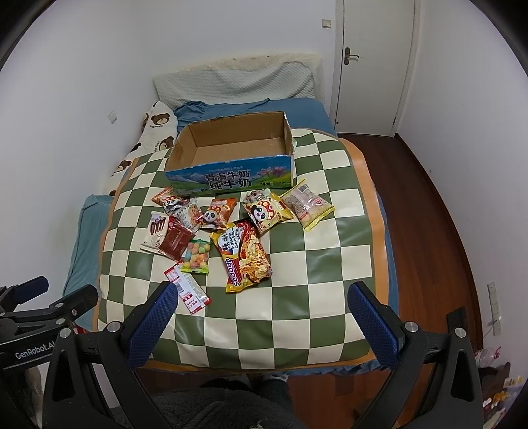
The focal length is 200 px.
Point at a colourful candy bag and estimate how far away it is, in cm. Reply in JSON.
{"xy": [197, 255], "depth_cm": 49.7}
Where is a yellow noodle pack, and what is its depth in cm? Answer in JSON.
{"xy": [244, 256], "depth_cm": 45.7}
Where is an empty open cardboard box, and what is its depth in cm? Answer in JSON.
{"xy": [230, 175], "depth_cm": 51.4}
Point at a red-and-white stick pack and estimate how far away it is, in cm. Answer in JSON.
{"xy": [188, 289], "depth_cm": 45.7}
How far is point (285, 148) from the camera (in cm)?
63.6
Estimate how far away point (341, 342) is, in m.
0.385
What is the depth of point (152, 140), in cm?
127.6
